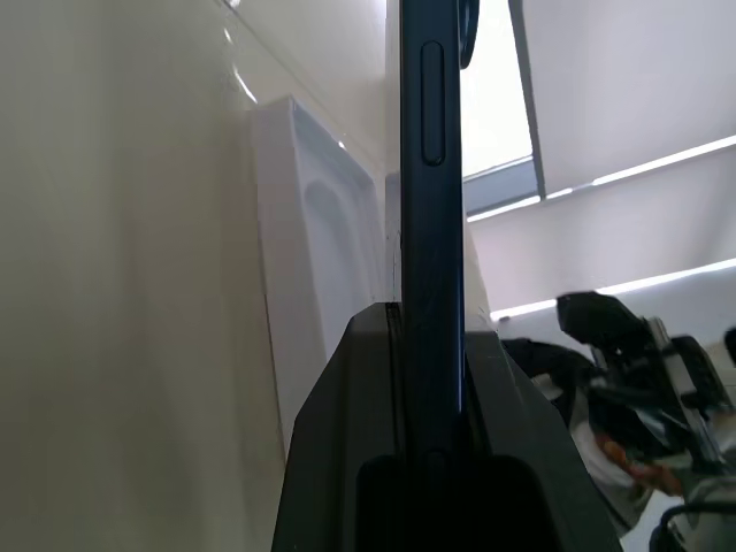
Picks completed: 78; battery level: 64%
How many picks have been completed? 78 picks have been completed.
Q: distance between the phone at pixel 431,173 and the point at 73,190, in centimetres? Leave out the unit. 9.2
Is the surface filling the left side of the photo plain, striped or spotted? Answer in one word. Plain
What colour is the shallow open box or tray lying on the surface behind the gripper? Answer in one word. White
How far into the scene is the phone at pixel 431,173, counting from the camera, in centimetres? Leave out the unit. 6.7
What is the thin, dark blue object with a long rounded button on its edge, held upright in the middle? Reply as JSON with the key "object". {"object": "phone"}
